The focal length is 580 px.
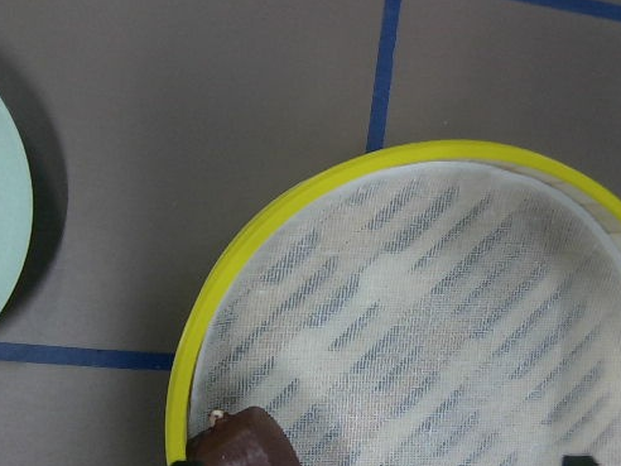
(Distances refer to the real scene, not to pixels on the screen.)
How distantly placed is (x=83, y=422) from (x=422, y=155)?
0.783 ft

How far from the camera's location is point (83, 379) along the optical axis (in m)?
0.324

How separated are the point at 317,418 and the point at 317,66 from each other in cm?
19.6

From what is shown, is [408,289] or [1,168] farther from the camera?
[1,168]

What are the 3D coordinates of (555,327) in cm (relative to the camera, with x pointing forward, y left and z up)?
(26.6, -11.4, -4.4)

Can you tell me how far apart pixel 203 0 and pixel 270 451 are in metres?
0.242

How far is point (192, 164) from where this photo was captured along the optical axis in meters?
0.330

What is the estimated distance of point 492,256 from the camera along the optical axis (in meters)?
0.261

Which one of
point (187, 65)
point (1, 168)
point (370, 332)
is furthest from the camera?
point (187, 65)

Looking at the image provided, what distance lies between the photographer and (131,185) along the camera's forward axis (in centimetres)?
32.6

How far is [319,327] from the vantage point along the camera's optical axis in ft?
0.829

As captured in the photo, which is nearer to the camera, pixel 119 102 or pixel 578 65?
pixel 119 102

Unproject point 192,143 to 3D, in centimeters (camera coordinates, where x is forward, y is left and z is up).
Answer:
(33.0, 6.5, 5.0)

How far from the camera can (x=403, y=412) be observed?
259mm

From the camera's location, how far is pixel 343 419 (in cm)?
25.5

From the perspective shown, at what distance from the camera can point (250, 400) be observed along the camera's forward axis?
0.815ft

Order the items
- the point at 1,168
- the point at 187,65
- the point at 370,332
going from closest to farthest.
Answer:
the point at 370,332 → the point at 1,168 → the point at 187,65

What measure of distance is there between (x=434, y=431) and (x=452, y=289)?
65 mm

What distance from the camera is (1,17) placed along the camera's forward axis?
1.037ft

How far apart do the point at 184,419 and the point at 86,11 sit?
226 millimetres

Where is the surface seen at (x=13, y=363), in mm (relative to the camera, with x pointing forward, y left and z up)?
(320, 161, -71)

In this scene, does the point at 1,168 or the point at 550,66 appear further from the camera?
the point at 550,66
